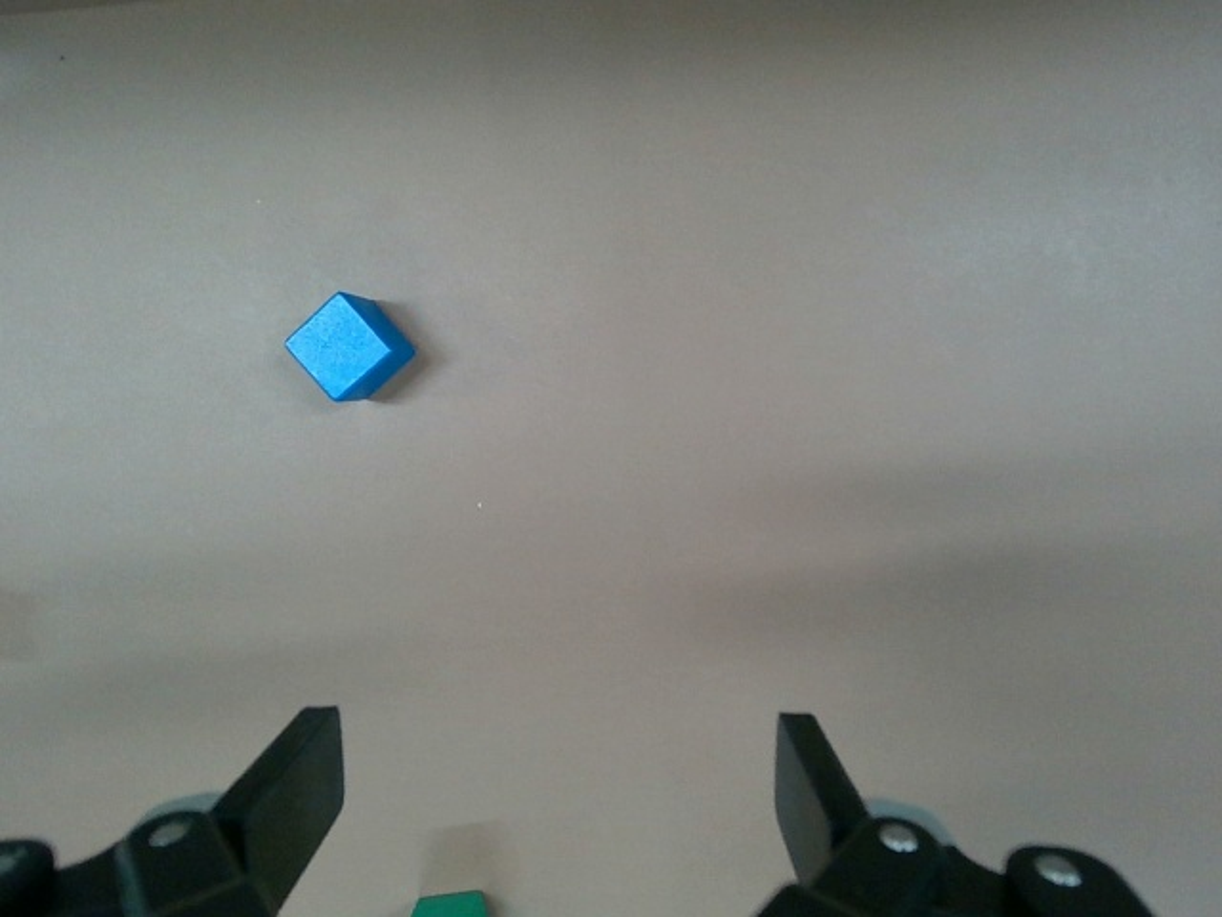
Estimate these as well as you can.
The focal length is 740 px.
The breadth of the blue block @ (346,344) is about 6.3 centimeters.
